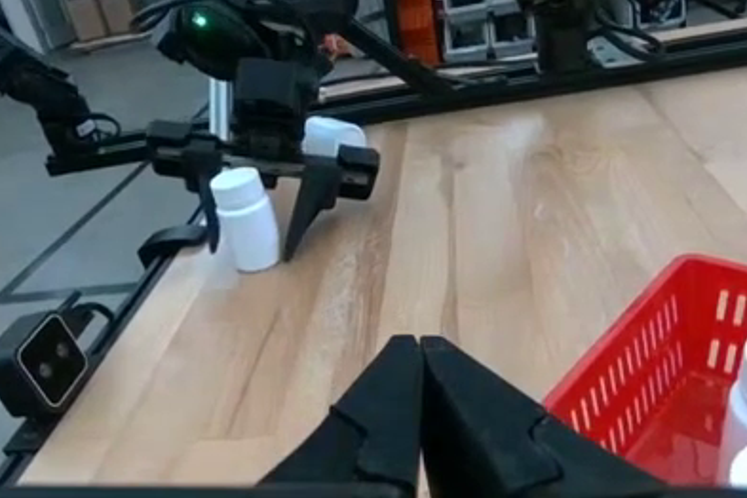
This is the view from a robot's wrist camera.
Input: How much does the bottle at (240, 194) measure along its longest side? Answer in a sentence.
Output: My estimate is 7.8 cm.
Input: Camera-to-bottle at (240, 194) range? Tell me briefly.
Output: About 44.9 cm.
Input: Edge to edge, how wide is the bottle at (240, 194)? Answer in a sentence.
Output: It measures about 3.8 cm.
